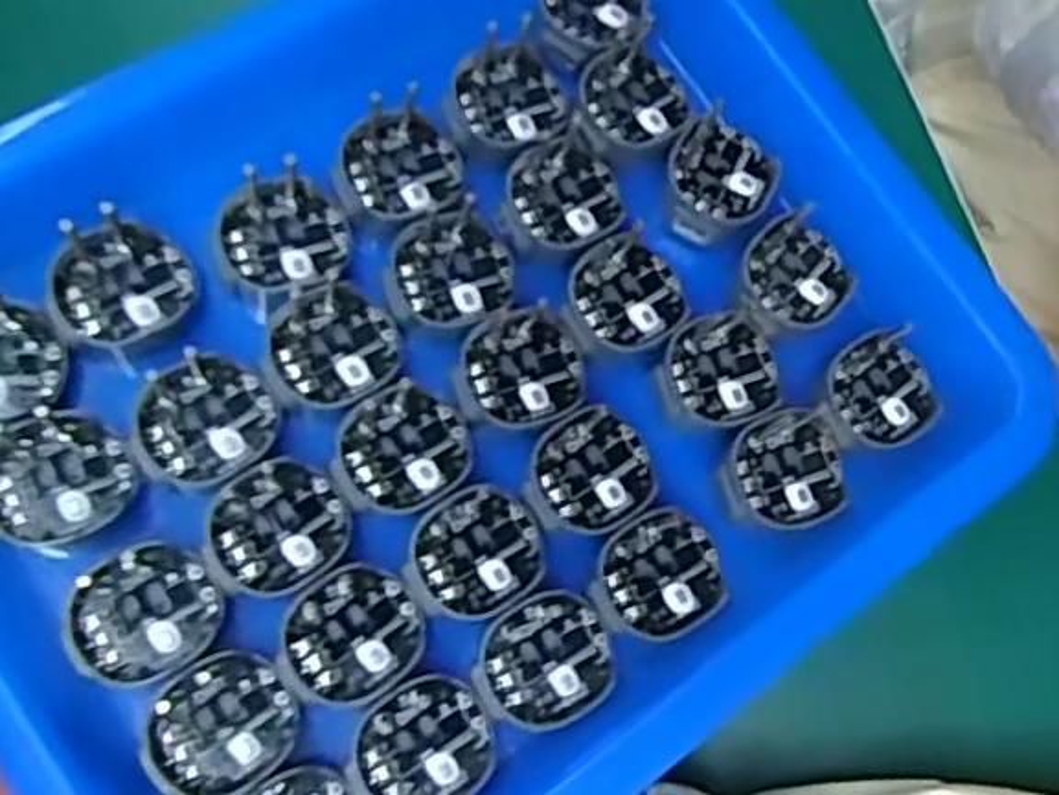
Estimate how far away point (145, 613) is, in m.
0.20
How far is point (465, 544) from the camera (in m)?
0.22
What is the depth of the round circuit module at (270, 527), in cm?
21.5
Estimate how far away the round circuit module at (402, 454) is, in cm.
22.2
